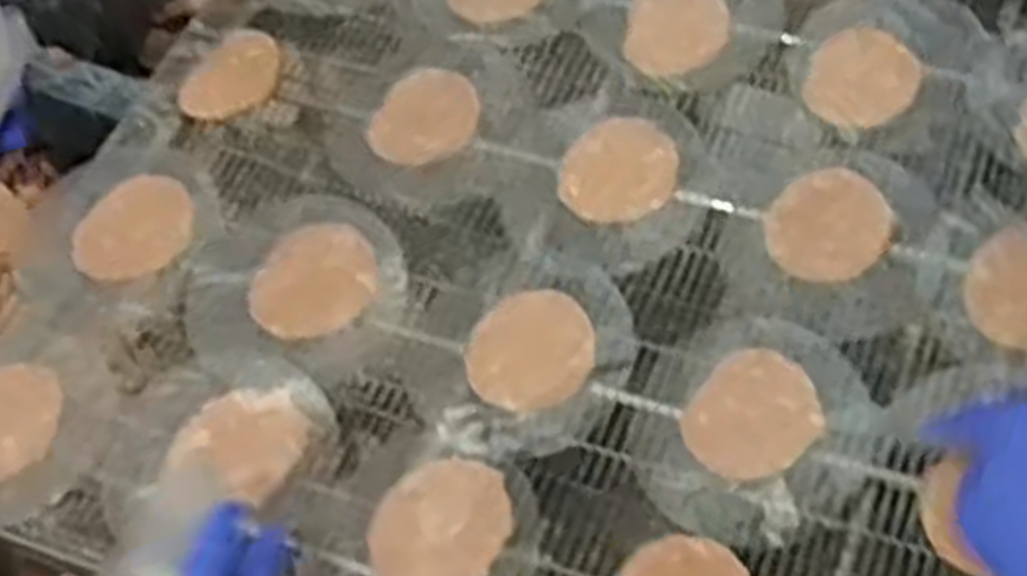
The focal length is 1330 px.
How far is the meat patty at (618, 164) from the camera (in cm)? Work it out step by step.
Endpoints: (557, 171), (679, 170)
Physical size ≈ 7.0 cm
Size in the image = √((679 - 557)² + (171 - 170)²) = 122 px
Distance from the camera = focal length · physical size / size in the image = 1330 · 7.0 / 122 = 76.3 cm
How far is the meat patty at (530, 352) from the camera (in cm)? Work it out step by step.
Endpoints: (463, 352), (596, 352)
Physical size ≈ 7.0 cm
Size in the image = 596 - 463 = 133 px
Distance from the camera = focal length · physical size / size in the image = 1330 · 7.0 / 133 = 70.0 cm
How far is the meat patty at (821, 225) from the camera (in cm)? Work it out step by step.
Endpoints: (761, 225), (897, 225)
Physical size ≈ 7.4 cm
Size in the image = 897 - 761 = 136 px
Distance from the camera = focal length · physical size / size in the image = 1330 · 7.4 / 136 = 72.4 cm
